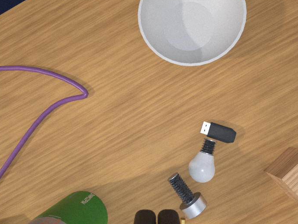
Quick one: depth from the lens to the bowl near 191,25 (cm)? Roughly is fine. 27 centimeters.
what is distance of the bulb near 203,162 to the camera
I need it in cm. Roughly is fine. 24 centimeters.
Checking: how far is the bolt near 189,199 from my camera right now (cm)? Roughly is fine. 24 centimeters.
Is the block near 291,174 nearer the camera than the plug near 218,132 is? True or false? True.
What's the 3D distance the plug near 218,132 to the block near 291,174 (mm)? 82 millimeters.
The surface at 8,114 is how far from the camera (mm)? 294 millimeters.
